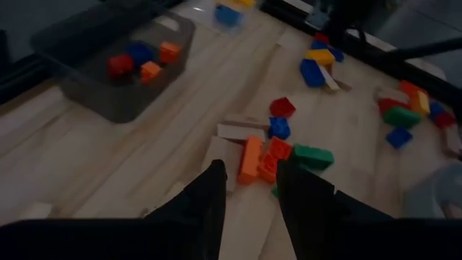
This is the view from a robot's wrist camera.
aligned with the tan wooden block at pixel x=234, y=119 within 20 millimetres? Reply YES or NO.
NO.
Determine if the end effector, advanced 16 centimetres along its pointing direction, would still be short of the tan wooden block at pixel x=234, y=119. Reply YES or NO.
YES.
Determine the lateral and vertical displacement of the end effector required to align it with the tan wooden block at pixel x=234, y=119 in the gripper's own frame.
Left by 8 millimetres, down by 50 millimetres.
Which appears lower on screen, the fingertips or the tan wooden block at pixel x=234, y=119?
The fingertips.
